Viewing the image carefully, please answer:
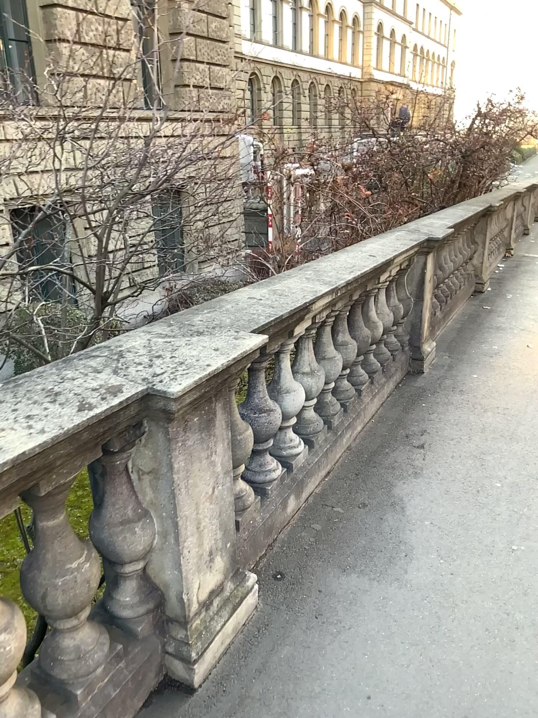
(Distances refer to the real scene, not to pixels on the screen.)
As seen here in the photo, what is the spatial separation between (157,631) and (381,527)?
1195 mm

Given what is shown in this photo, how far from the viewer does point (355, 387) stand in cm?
354

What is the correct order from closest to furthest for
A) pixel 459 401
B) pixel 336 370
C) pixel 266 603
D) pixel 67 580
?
pixel 67 580
pixel 266 603
pixel 336 370
pixel 459 401

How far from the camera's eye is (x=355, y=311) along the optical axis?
3408 mm

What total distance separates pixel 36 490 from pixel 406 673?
4.39ft

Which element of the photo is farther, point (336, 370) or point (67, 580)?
point (336, 370)

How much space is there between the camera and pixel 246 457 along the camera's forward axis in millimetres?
2490

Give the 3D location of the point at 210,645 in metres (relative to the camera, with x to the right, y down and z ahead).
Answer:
(-0.19, 0.95, 1.93)

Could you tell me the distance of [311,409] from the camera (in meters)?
2.94

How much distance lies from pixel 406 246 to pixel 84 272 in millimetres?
2309

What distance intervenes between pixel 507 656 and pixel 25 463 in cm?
171

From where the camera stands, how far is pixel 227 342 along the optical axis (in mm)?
1779

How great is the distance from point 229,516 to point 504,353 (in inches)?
139

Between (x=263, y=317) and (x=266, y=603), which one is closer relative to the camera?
(x=263, y=317)

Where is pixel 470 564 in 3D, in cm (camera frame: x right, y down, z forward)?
(83, 87, 243)

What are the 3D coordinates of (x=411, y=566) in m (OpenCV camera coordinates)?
(0.59, 0.87, 2.41)

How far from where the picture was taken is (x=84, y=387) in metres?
1.43

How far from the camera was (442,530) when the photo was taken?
2646 millimetres

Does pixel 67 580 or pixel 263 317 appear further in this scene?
pixel 263 317

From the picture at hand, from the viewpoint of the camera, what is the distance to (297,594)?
2252 mm

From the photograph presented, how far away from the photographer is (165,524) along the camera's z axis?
175 cm

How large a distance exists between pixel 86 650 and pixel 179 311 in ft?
3.59

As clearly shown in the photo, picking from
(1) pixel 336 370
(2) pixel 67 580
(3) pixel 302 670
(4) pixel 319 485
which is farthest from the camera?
(1) pixel 336 370
